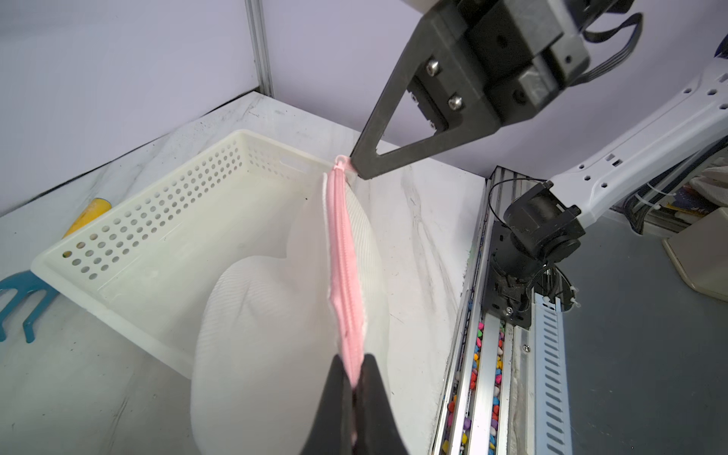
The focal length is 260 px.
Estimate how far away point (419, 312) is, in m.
0.388
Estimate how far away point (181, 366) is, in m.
0.236
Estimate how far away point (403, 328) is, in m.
0.368
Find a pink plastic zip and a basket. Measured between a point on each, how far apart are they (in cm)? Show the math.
Pink plastic zip: at (345, 296), depth ≈ 8.6 cm
Basket: at (140, 266), depth ≈ 37.8 cm
Offset in the image plane ≈ 31.9 cm
Depth offset = 37.8 - 8.6 = 29.2 cm
Straight-line distance = sqrt(offset in the image plane^2 + depth offset^2) = sqrt(31.9^2 + 29.2^2) = 43.2 cm
